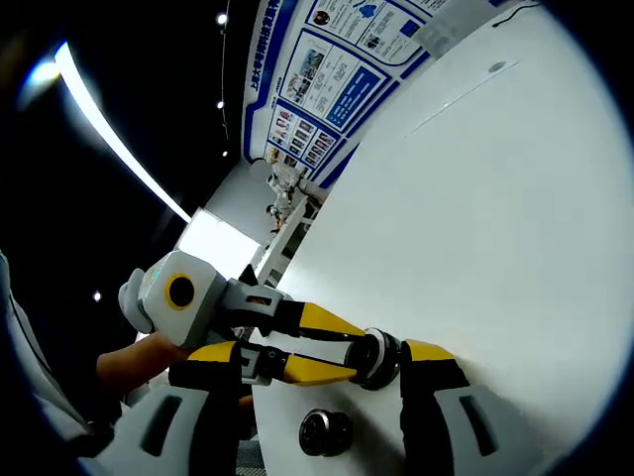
Input: Tell me the distance from the viewpoint to the point at <384, 391>. A rough figure will do.
Output: 0.1 metres
Input: What's the depth of the point at <242, 245> in this frame?
(a) 4.0 metres
(b) 1.1 metres
(c) 1.7 metres
(d) 2.6 metres
Output: (a)
Input: Which one's further back, the point at <222, 349> or the point at <219, 230>?
(a) the point at <219, 230>
(b) the point at <222, 349>
Output: (a)
Input: Distance between the point at <291, 66> and the point at <397, 390> please
(a) 0.5 metres
(b) 2.7 metres
(c) 0.8 metres
(d) 1.5 metres
Output: (b)
